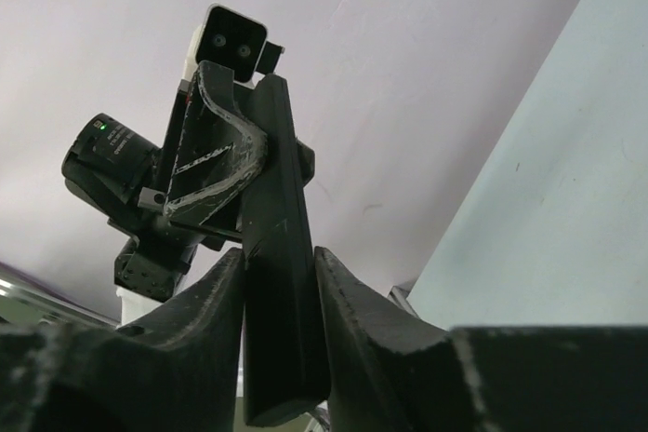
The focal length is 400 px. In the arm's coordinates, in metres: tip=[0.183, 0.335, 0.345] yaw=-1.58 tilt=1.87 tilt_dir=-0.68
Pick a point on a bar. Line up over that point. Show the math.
Bar: at (285, 219)
Going straight down, the gripper lands: right of the picture
Offset right in the picture: about 0.015 m (as if seen from straight overhead; perspective puts the point's pixel left of the landing spot)
Offset up in the picture: about -0.011 m
Picture right, in the arm's axes = (cos(yaw), sin(yaw)) = (cos(-1.58), sin(-1.58)) = (-0.009, -1.000)
Picture up, in the arm's axes = (-sin(yaw), cos(yaw)) = (1.000, -0.009)
Move = offset right * picture right + offset up * picture up = 0.015 * (-0.009, -1.000) + (-0.011) * (1.000, -0.009) = (-0.011, -0.015) m
Target = tip + move = (0.183, 0.335) + (-0.011, -0.015) = (0.172, 0.320) m
Length of the move = sqrt((-0.011)^2 + (-0.015)^2) = 0.019 m
Lined up before the move (within 0.02 m)? 0.019 < 0.02, so yes
